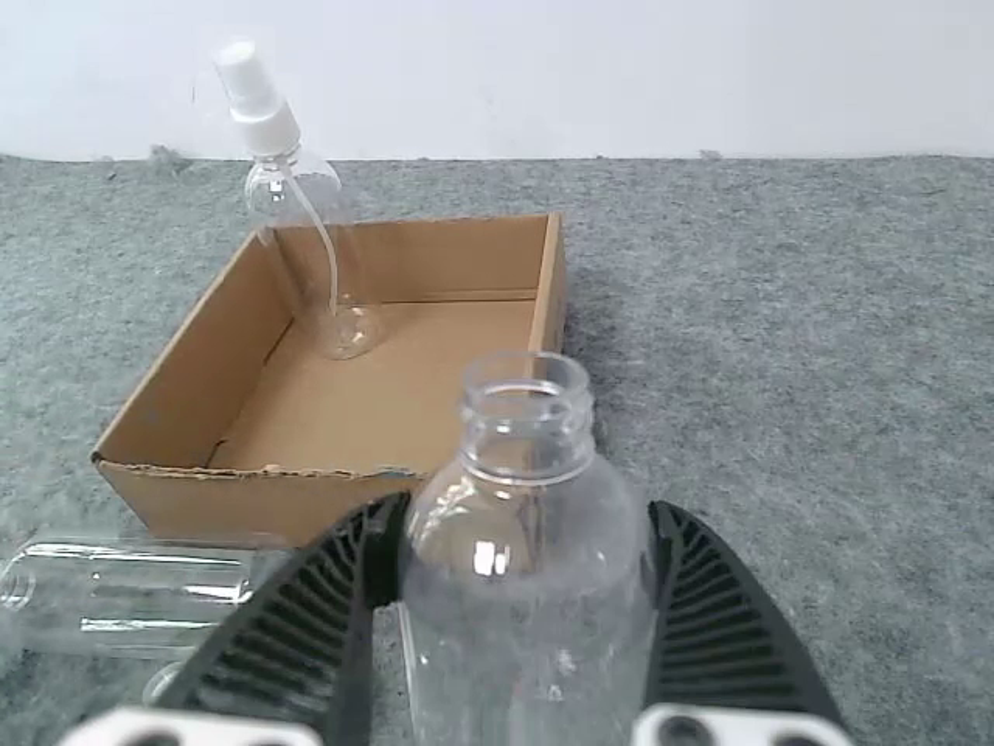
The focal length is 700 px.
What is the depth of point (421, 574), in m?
0.116
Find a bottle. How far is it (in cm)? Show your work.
Pixel: (530, 566)
Edge pixels: (401, 549), (653, 549)
Size in the image = 653 - 401 = 252 px
True size ≈ 4.2 cm
Distance = focal length * true size / size in the image = 700 * 4.2 / 252 = 11.7 cm
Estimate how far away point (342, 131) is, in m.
0.496
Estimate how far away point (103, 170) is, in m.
0.555
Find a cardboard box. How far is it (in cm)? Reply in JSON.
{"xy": [246, 434], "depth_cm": 31.7}
